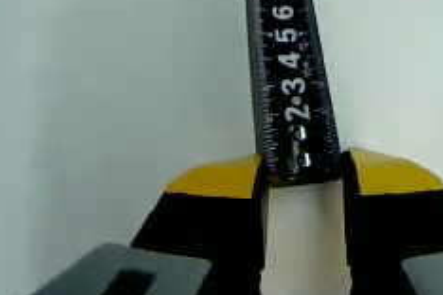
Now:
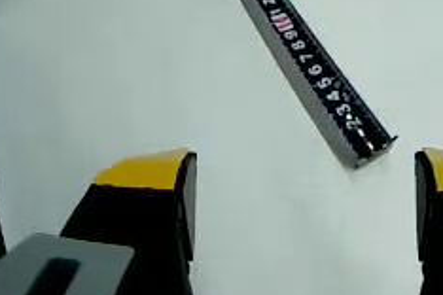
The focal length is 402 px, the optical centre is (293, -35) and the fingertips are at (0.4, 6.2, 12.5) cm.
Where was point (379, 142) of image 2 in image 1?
[322, 157]
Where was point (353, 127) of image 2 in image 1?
[293, 119]
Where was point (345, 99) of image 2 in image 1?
[304, 71]
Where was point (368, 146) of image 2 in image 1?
[296, 157]
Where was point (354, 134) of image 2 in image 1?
[288, 131]
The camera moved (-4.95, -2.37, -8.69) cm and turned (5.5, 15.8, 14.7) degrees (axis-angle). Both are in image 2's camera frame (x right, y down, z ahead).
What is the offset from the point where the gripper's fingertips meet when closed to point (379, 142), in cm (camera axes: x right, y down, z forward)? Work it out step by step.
Match in image 1: (322, 157)
Lens distortion: noticeable, but triangulation still works here
With the camera's turn undone = (322, 157) rotated by (-5.5, -15.8, -14.7) degrees = (266, 207)
Disparity in x = 266 - 379 = -113 px
Pixels from centre = 266 - 293 = -27 px
Depth = (focal length * move right - pixels from centre * move ahead) / disparity = (402 * (-4.95) - (-27) * (-8.69)) / (-113) = (-1989.9 - 234.63) / (-113) = -2224.53 / (-113) = 19.7 cm
Right of the camera ~ 4.6 cm
Down from the camera ~ 9.4 cm
From the fingertips = (right, down, depth) - fingertips = (4.6, 9.4, 19.7) - (0.4, 6.2, 12.5) = (4.2, 3.2, 7.2) cm
Between the fingers? no
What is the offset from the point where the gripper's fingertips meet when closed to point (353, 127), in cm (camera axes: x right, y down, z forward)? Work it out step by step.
Match in image 1: (293, 119)
Lens distortion: noticeable, but triangulation still works here
With the camera's turn undone = (293, 119) rotated by (-5.5, -15.8, -14.7) degrees = (226, 179)
Disparity in x = 226 - 353 = -127 px
Pixels from centre = 226 - 293 = -67 px
Depth = (focal length * move right - pixels from centre * move ahead) / disparity = (402 * (-4.95) - (-67) * (-8.69)) / (-127) = (-1989.9 - 582.23) / (-127) = -2572.13 / (-127) = 20.3 cm
Right of the camera ~ 3.2 cm
Down from the camera ~ 8.7 cm
From the fingertips = (right, down, depth) - fingertips = (3.2, 8.7, 20.3) - (0.4, 6.2, 12.5) = (2.8, 2.5, 7.8) cm
Between the fingers? no
